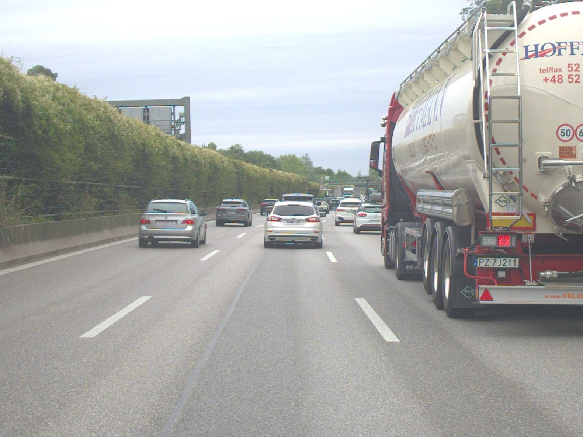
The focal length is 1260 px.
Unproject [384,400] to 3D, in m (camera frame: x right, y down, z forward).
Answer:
(0.71, 1.38, 9.60)

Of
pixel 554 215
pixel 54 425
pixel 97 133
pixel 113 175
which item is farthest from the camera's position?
pixel 113 175

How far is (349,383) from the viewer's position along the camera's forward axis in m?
10.4

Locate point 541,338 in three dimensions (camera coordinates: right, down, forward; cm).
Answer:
(273, 130, 1378)

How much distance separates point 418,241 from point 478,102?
28.2 feet

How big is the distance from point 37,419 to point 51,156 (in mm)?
26796

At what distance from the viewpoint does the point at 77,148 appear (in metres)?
37.0

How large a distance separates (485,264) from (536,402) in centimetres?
393

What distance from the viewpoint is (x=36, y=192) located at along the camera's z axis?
29.3 meters

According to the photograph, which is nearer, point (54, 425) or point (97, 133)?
point (54, 425)

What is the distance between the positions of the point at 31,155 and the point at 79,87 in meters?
6.49

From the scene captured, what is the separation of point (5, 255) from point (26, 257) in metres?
1.55

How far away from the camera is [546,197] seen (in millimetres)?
12726

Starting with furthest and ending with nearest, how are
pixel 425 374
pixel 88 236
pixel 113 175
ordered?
1. pixel 113 175
2. pixel 88 236
3. pixel 425 374

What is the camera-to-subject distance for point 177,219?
119 feet

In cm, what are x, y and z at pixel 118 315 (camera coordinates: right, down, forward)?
(-221, 123, 1617)

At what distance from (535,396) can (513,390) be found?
0.31m

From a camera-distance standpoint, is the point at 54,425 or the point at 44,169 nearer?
the point at 54,425

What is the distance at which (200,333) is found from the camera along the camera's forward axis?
14.1m

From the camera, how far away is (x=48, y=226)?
105 feet

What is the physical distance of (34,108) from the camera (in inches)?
1235

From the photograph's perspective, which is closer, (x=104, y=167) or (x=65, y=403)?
(x=65, y=403)

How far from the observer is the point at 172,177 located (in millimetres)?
61158
